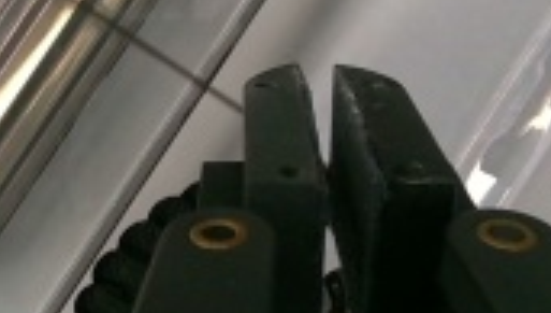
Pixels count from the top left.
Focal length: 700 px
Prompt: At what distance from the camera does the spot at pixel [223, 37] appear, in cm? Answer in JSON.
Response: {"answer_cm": 19.2}

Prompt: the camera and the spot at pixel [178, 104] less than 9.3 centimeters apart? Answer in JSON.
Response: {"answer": false}

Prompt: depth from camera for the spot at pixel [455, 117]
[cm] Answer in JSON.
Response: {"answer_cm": 20.3}

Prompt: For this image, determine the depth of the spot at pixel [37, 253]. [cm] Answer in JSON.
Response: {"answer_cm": 19.4}

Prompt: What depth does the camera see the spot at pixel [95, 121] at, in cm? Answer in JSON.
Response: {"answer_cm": 19.1}

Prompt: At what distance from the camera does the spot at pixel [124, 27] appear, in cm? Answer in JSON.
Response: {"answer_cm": 18.9}

